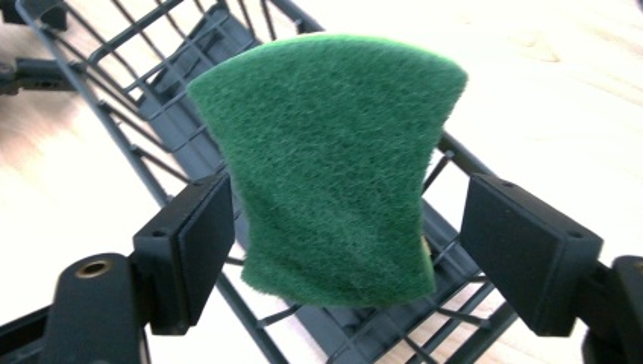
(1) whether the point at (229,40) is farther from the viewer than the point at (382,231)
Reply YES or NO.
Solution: YES
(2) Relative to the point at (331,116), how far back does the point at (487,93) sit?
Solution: ~5.4 inches
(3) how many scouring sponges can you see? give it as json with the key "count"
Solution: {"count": 1}
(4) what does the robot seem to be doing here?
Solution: it seems to be picking up or placing a scouring sponge at a wire basket.
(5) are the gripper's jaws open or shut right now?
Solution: open
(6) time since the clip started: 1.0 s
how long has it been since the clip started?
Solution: 1.0 s
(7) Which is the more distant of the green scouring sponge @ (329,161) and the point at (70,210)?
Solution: The point at (70,210)
